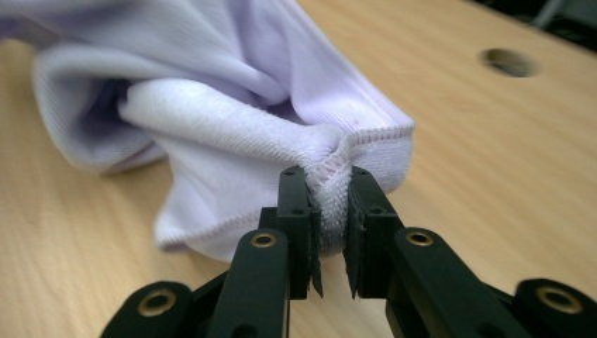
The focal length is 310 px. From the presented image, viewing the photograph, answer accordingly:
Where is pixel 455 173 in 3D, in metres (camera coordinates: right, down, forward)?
(0.116, 0.003, 0.222)

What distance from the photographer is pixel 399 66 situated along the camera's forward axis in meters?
0.30

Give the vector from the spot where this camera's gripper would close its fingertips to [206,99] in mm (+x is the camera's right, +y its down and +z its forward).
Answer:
(-49, -39, 21)

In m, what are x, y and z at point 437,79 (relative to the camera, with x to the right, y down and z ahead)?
(0.134, -0.087, 0.292)

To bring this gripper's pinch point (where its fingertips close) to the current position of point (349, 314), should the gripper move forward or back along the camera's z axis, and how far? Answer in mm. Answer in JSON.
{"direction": "forward", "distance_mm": 48}

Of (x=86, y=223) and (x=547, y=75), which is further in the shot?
(x=547, y=75)

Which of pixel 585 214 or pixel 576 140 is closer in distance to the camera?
pixel 585 214

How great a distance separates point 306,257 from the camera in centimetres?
7.7

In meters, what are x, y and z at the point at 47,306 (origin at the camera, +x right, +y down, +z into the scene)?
(-0.128, 0.070, 0.155)

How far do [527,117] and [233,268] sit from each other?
30.4cm

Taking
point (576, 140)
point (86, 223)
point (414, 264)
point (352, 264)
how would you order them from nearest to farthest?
point (414, 264) < point (352, 264) < point (86, 223) < point (576, 140)

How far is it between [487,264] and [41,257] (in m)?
0.26

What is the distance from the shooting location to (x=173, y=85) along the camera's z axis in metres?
0.15

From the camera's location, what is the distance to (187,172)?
6.48 inches

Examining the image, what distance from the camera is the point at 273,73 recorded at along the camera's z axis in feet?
0.62

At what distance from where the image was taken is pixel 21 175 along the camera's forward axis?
200mm

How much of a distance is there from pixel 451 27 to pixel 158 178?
359 mm

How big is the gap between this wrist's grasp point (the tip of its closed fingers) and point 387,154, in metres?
0.04

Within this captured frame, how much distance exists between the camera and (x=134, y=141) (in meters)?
0.19

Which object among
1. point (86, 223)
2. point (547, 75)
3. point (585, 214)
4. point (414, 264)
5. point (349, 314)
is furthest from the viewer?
point (547, 75)

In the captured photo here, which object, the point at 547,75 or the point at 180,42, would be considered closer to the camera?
the point at 180,42

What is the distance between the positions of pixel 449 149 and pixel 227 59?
0.580 feet

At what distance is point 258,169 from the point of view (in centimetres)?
13.3

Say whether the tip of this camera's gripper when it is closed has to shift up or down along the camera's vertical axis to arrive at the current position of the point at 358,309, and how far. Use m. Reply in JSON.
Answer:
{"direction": "down", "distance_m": 0.066}

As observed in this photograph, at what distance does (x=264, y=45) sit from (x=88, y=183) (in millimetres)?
145

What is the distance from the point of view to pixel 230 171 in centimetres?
14.1

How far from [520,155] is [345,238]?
0.22 m
